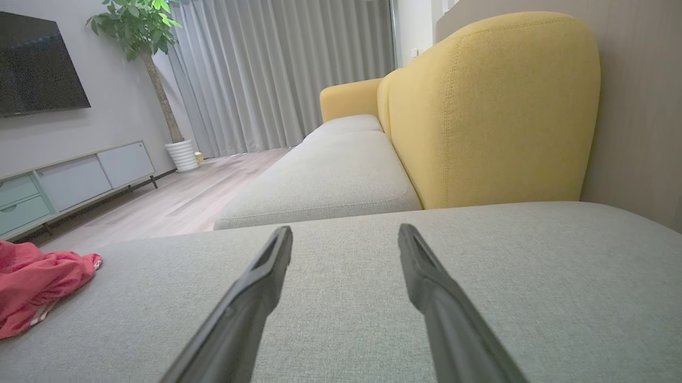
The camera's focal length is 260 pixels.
| distance camera to point column 319, row 252 | 0.36 m. |
| depth reading for point column 234, row 71 | 3.49 m. |
| point column 382, row 122 z distance from camera | 1.97 m. |
| point column 598, row 281 distance to camera | 0.25 m. |
| measured depth of point column 374, row 210 | 0.63 m. |
